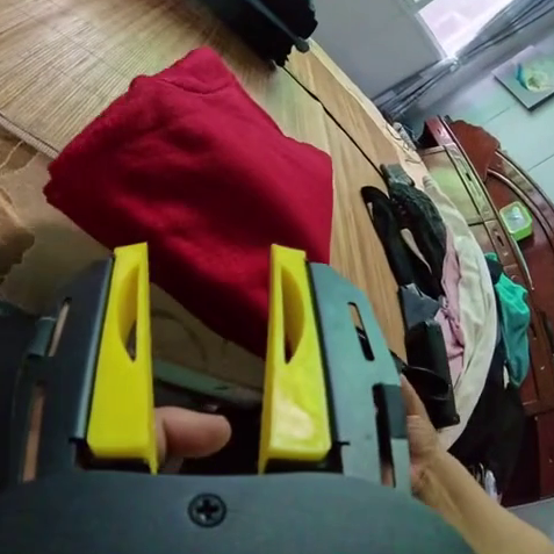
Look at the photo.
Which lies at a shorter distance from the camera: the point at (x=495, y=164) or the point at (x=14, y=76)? The point at (x=14, y=76)
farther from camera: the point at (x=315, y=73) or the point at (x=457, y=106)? The point at (x=457, y=106)
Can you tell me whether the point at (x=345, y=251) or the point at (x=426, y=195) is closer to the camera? The point at (x=345, y=251)
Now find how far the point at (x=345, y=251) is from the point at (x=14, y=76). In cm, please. 69cm
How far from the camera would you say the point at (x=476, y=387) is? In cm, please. 98cm
